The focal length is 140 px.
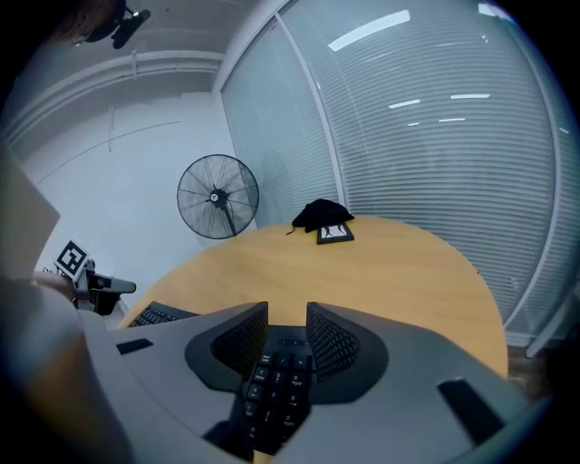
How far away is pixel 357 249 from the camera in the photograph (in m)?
0.341

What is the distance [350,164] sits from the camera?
2.073 feet

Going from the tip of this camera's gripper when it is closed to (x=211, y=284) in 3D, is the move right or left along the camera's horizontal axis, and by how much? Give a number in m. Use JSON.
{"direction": "left", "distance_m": 0.208}

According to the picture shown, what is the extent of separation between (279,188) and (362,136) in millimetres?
697

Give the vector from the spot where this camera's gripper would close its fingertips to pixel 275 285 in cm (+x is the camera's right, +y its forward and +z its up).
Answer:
(-2.5, 18.0, -6.3)

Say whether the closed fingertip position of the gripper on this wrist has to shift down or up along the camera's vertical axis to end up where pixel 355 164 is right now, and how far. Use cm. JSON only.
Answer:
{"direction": "up", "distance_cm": 39.1}

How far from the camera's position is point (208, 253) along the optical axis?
612mm

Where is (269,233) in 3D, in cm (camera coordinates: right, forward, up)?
(-10.2, 68.7, -0.8)

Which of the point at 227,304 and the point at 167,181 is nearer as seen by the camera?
the point at 227,304

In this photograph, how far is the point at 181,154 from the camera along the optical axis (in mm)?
1131

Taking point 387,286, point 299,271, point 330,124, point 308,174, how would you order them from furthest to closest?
point 308,174
point 330,124
point 299,271
point 387,286

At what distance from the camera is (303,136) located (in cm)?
74.5

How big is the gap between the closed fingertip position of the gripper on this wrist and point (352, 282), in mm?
185

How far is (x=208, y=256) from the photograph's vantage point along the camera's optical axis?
561mm

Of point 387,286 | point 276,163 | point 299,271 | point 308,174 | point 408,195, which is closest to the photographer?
point 387,286

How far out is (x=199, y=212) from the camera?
1.087m

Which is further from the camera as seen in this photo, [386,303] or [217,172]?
[217,172]

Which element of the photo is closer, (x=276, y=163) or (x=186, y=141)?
(x=276, y=163)

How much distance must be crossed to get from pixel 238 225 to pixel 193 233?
1.763 feet

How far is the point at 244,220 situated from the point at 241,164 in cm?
50.6

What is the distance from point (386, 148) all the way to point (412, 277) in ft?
1.883

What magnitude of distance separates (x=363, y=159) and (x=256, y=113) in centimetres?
95.5

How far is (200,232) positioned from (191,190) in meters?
0.379

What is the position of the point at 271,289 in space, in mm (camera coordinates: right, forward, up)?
(-38, 273, -121)

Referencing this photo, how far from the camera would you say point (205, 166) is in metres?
1.026

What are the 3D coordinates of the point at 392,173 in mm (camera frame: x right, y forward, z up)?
(462, 504, 261)

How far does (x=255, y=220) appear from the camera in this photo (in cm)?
156.7
